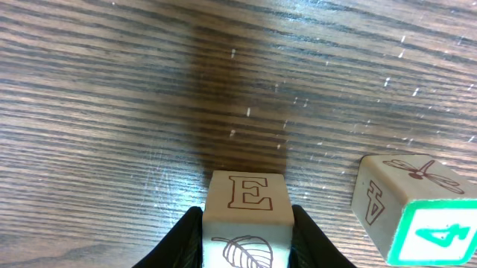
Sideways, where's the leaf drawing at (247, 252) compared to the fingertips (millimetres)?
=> 4 mm to the right
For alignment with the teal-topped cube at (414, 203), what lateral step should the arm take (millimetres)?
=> 57 mm to the right
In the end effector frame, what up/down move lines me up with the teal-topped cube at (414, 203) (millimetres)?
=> 19 mm up
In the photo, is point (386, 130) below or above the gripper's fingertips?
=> above
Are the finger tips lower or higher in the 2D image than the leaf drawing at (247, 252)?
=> higher
